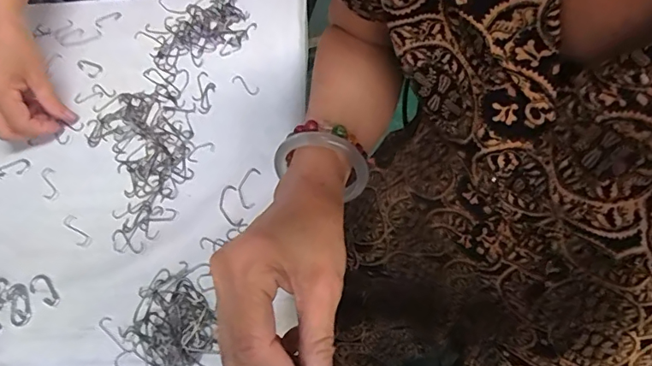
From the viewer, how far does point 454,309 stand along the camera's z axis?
1.599ft

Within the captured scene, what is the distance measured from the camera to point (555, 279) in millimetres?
375

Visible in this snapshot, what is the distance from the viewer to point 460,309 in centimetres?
47.9

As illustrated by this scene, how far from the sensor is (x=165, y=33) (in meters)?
0.59

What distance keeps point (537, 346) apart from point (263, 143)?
1.044ft

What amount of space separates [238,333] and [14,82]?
16.05 inches

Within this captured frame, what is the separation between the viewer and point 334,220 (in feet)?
0.89

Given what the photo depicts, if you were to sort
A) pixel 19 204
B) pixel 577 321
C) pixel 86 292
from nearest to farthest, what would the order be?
1. pixel 577 321
2. pixel 86 292
3. pixel 19 204

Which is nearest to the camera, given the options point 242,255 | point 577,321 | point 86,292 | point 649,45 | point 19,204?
point 649,45

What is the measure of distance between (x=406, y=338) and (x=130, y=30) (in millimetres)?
509

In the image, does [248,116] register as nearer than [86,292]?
No

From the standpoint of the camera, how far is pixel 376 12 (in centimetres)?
34.9

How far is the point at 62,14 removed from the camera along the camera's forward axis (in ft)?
2.03

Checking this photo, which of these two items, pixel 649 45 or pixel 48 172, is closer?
pixel 649 45

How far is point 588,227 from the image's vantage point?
27.3cm

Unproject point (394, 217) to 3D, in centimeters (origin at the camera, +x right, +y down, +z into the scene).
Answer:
(6.8, 3.4, 48.9)

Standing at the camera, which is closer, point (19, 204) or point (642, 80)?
point (642, 80)

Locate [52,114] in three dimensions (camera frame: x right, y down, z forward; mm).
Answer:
(-288, -73, 518)

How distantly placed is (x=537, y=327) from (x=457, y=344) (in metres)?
0.12

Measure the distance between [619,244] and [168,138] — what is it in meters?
0.42

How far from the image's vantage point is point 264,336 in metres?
0.22

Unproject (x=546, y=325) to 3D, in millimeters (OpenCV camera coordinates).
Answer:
(183, 119, 409)

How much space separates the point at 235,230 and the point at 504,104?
0.889ft
